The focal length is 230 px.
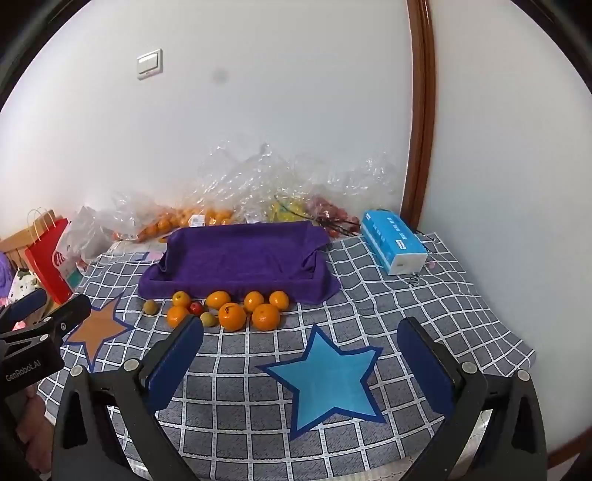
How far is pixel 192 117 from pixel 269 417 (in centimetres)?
68.6

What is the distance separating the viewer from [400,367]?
260mm

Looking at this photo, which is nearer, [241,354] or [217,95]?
[241,354]

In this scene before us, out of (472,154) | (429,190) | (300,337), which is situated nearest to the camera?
(300,337)

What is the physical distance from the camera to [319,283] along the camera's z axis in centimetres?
37.1

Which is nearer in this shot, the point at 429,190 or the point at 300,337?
the point at 300,337

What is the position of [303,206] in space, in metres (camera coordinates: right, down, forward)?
(0.008, -0.113, 0.565)

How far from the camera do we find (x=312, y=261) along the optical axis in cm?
41.6

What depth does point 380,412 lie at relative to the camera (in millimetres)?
216

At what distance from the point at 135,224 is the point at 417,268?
26.14 inches

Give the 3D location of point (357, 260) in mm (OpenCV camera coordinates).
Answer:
(115, 18, 456)

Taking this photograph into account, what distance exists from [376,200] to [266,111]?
0.398 meters

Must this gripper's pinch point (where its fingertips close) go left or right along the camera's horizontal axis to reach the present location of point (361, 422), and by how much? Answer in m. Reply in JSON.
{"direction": "right", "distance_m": 0.072}

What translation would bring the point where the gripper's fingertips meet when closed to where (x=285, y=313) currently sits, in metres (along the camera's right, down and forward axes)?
(-0.025, 0.062, 0.229)

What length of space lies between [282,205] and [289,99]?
293mm

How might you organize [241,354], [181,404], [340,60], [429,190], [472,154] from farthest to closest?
[429,190] > [340,60] > [472,154] > [241,354] > [181,404]

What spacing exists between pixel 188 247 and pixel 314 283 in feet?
1.074

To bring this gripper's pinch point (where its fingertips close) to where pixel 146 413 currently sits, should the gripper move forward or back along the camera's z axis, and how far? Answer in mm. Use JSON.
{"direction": "back", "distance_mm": 87}

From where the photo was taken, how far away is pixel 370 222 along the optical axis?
18.84 inches

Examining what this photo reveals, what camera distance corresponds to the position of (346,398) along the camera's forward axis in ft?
0.775

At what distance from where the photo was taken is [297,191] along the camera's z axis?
0.569m

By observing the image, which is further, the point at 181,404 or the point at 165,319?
the point at 165,319

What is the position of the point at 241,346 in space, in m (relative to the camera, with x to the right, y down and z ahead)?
(-0.087, 0.138, 0.306)

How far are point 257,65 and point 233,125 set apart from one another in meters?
0.186

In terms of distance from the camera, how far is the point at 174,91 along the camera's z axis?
444mm

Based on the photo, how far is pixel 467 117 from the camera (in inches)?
14.70

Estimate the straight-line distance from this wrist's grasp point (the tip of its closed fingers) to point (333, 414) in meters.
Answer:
0.187
